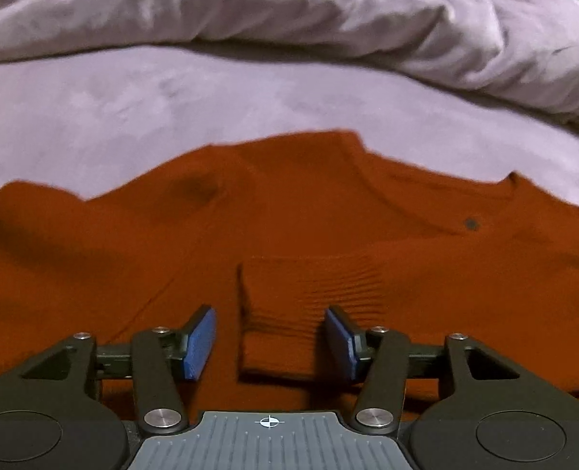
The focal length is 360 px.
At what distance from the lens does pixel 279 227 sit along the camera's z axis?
217 millimetres

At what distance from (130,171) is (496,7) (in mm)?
607

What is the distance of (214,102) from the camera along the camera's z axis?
316 millimetres

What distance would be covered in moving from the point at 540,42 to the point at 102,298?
0.628 meters

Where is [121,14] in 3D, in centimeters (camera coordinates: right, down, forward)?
(-20.6, -27.7, 35.3)

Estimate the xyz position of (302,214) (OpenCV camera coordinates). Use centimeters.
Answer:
(0.8, -1.3, 22.8)

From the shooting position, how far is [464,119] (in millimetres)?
391

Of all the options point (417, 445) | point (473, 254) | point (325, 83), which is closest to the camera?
point (417, 445)

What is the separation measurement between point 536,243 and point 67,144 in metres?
0.399

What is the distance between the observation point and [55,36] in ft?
1.122

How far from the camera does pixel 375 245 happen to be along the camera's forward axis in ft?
0.701

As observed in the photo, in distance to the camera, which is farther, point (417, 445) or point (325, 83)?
point (325, 83)

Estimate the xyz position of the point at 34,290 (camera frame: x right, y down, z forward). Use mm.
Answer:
(-131, 30, 151)

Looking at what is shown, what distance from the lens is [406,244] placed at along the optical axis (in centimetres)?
21.5

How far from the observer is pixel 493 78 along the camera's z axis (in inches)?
16.88

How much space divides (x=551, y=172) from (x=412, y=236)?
0.936 feet

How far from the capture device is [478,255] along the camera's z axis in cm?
22.5

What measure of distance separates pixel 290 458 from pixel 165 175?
213 mm

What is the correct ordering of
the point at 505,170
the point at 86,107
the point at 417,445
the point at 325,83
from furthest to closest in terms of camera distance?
1. the point at 325,83
2. the point at 505,170
3. the point at 86,107
4. the point at 417,445

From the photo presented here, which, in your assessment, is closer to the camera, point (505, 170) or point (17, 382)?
point (17, 382)

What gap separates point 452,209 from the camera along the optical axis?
0.258 m

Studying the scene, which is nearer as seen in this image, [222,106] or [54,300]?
[54,300]

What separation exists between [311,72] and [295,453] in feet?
1.366
